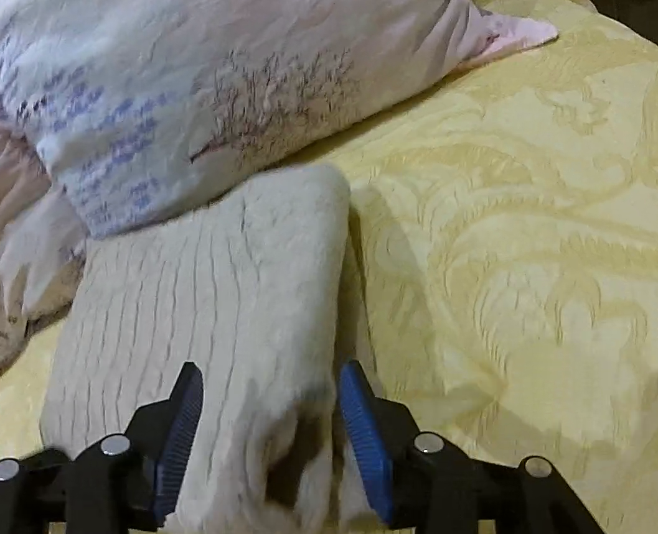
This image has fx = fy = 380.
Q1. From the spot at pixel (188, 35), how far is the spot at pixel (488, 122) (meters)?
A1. Around 0.210 m, point to point.

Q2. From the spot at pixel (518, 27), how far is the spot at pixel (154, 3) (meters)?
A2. Around 0.297 m, point to point.

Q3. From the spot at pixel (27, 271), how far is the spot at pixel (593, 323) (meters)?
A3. Around 0.481 m, point to point.

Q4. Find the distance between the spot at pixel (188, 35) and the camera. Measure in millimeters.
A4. It's 208 mm away.

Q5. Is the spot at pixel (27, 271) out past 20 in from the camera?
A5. no

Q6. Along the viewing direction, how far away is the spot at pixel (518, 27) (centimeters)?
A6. That's 26.6 cm.

